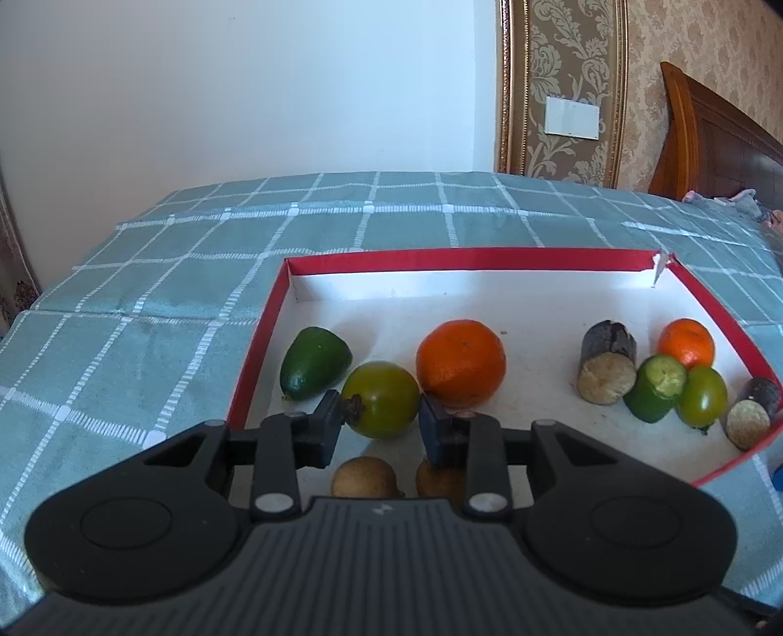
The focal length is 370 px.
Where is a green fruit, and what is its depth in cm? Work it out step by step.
Pixel: (316, 358)
Edges: (286, 399), (334, 334)
Size in the image = √((334 - 286)² + (399 - 334)²) = 81 px
Actual size ≈ 4.0 cm
Distance = focal length · actual size / size in the image = 370 · 4.0 / 81 = 18.3 cm
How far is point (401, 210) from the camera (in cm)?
39.9
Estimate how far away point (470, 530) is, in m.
0.053
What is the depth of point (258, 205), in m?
0.416
